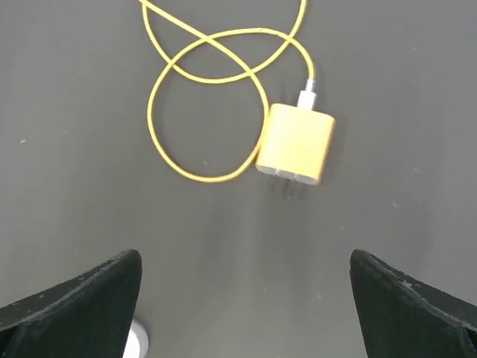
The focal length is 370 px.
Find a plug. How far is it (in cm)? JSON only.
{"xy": [296, 145], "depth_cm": 23.2}
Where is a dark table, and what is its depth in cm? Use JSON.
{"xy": [441, 65], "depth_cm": 25.5}
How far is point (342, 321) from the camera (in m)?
0.243
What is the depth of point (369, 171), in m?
0.252
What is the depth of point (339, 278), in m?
0.246
